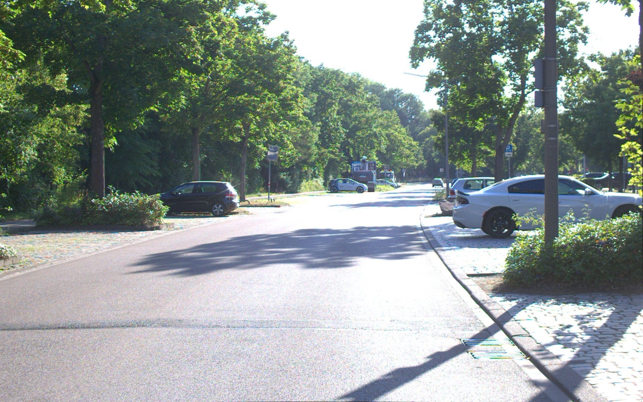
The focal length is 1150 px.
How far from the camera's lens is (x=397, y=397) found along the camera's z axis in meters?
8.31

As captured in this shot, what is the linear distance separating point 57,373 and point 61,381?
45 centimetres

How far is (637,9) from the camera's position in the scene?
56.2 ft

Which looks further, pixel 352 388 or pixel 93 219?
pixel 93 219

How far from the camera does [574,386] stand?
8.64 metres

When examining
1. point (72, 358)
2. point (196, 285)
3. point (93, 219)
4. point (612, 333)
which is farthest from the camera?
point (93, 219)

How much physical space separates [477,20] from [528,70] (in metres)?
3.34

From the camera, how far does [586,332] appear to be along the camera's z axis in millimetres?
11516

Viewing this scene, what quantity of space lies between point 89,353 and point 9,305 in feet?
16.4

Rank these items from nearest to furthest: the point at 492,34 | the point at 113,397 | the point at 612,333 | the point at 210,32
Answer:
the point at 113,397 < the point at 612,333 < the point at 210,32 < the point at 492,34

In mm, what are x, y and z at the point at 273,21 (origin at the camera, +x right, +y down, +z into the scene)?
(-2004, -7681, 50589)

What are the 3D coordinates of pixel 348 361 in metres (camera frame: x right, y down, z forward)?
(0.25, 1.43, 10.00)

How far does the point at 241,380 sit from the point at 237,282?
8.29m

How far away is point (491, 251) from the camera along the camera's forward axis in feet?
77.5

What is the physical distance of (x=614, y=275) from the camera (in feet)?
49.0

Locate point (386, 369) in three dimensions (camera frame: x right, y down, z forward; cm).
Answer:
(57, 144, 966)

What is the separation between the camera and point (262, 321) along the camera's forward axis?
41.5 ft

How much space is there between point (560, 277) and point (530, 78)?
3024 centimetres

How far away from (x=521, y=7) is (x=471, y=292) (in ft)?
91.5

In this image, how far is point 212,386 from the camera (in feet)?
28.7

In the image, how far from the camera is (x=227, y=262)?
2117 cm

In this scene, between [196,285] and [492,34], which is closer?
[196,285]

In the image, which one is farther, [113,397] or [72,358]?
[72,358]
